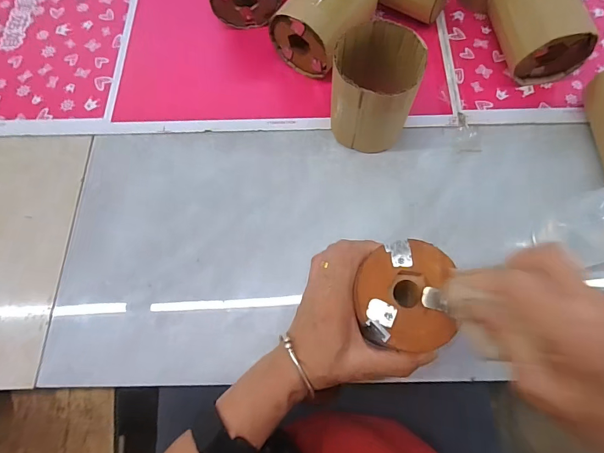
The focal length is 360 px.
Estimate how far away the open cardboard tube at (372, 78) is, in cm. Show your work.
Edge pixels: (378, 18), (378, 153)
Actual size ≈ 14.2 cm
Apparent size = 153 − 18 = 135 px
Depth = focal length × actual size / apparent size = 360 × 14.2 / 135 = 37.9 cm
